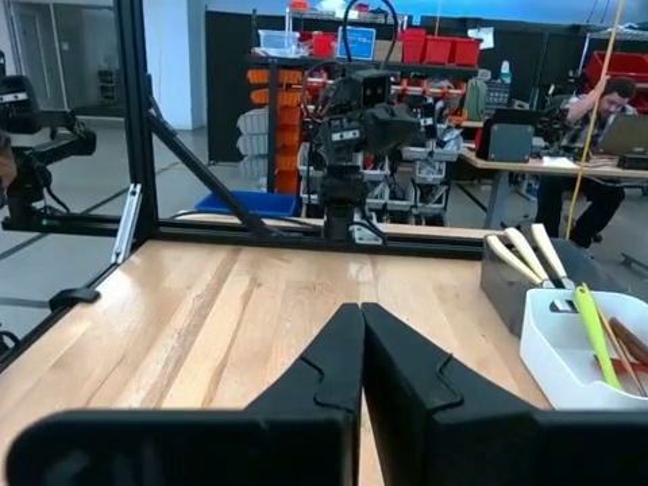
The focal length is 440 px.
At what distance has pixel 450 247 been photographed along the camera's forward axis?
82.2 cm

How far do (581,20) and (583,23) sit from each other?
47 mm

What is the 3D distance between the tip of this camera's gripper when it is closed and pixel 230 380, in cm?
39.6

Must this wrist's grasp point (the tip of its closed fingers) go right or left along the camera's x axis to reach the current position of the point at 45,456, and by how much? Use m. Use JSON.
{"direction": "left", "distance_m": 0.032}

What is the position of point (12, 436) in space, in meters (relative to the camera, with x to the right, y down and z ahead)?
(-0.276, 0.172, 0.378)

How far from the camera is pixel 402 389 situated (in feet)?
0.229

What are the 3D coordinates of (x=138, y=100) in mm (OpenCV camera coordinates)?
(-311, -238, 727)

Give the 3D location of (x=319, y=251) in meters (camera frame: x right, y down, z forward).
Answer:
(-0.009, 0.017, 0.816)

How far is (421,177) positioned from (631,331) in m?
1.880

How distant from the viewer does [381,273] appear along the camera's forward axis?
0.744m

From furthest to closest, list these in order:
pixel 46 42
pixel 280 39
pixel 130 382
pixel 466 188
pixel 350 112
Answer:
1. pixel 46 42
2. pixel 466 188
3. pixel 280 39
4. pixel 350 112
5. pixel 130 382

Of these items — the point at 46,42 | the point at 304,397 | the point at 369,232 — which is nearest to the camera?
the point at 304,397

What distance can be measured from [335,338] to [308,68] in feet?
8.431

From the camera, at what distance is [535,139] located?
93.68 inches

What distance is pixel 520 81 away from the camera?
4448 millimetres

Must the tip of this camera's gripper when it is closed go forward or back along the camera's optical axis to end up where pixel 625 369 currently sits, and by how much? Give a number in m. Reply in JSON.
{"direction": "forward", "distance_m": 0.349}

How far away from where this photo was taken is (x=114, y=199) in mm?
3269

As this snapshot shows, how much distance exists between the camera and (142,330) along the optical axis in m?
0.541

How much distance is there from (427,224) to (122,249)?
197.9 cm

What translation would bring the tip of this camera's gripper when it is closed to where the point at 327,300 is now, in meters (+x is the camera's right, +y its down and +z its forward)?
(-0.004, 0.065, 0.537)

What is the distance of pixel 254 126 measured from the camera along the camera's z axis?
277.5 cm

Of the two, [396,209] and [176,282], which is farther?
[396,209]

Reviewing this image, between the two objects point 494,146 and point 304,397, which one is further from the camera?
point 494,146

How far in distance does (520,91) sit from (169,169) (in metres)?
3.561

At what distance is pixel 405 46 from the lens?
7.111ft

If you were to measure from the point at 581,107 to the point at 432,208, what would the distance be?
105.5 cm

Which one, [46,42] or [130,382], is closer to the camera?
[130,382]
